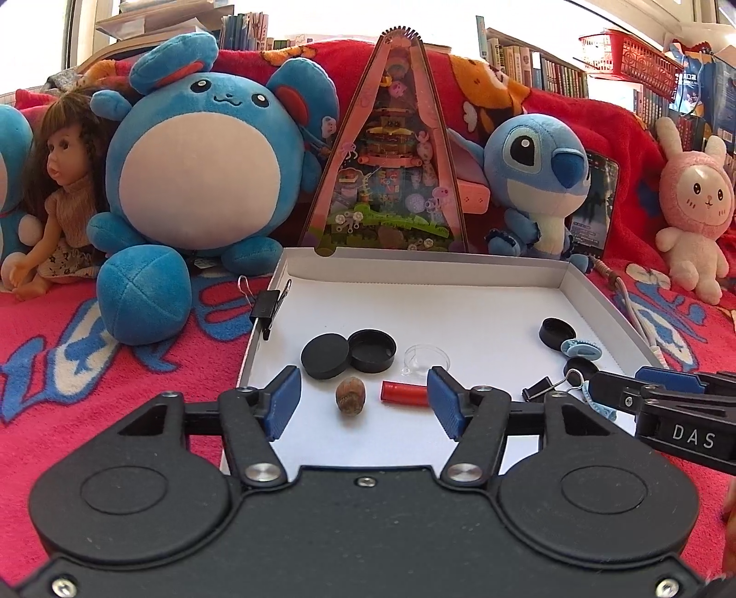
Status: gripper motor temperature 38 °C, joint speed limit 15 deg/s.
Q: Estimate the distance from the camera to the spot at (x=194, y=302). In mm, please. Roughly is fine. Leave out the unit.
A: 277
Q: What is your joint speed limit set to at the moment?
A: 15 deg/s.
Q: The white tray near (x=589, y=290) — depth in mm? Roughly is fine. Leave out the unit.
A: 293
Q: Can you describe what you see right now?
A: I see a shallow white tray holding black caps, a red cylinder, a brown nut-like object and a few other small items, set on a red patterned blanket with plush toys and a doll behind it, and my gripper in front.
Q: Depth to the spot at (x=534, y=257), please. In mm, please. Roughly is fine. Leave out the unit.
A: 361
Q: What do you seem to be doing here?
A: I seem to be getting ready to pick up or sort small objects in a white tray.
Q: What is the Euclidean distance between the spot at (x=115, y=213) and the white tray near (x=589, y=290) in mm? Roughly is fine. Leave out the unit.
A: 464
